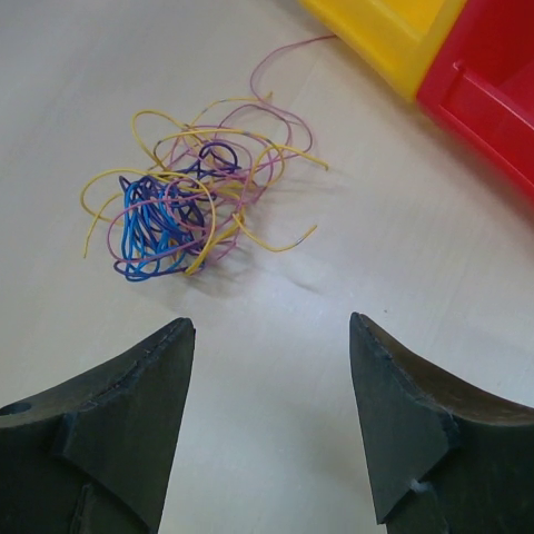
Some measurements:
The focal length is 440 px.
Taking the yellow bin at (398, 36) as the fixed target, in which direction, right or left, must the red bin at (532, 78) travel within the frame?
left
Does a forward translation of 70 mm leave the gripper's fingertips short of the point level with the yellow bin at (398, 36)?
Yes
